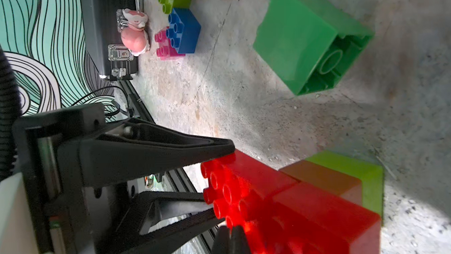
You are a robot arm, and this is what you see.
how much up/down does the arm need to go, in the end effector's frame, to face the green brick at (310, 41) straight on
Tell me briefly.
It's 2.7 inches up.
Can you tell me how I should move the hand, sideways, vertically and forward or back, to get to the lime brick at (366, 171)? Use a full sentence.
It needs 2.5 inches to the right, 0.6 inches up and 0.8 inches forward.
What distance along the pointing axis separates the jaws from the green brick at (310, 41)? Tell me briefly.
About 1.4 inches along the axis.
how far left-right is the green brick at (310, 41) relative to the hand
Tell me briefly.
1.4 inches to the right.
